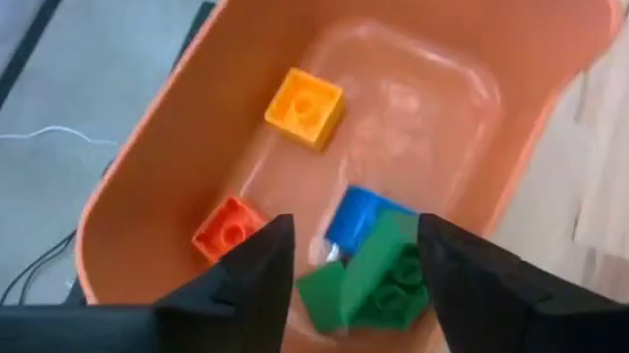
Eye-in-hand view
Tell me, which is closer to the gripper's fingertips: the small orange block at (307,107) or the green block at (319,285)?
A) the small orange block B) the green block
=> B) the green block
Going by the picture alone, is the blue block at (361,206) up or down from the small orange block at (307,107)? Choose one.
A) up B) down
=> B) down
